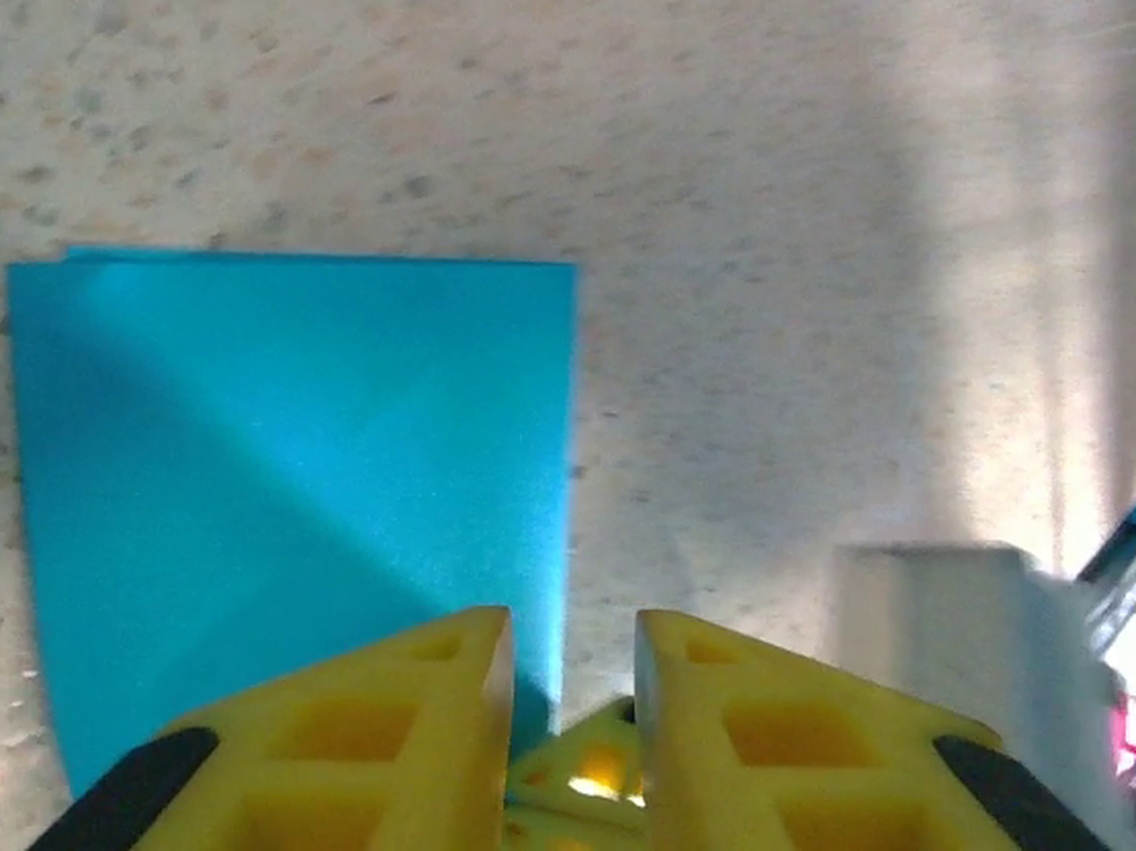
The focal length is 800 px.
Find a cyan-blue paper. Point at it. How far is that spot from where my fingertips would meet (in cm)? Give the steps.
Where the fingertips would meet: pixel (571, 651), depth ~ 9.3 cm
Cyan-blue paper: pixel (289, 461), depth ~ 13.5 cm
Forward = object depth - fingertip depth = 13.5 - 9.3 = 4.2 cm
Right of the fingertips ~ -4.7 cm
Down from the fingertips ~ -1.7 cm
Straight-line distance = sqrt(forward**2 + right**2 + down**2) = sqrt(4.2**2 + (-4.7)**2 + (-1.7)**2) = 6.5 cm
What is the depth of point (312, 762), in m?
0.061
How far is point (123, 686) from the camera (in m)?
0.121
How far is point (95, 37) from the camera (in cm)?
10.9
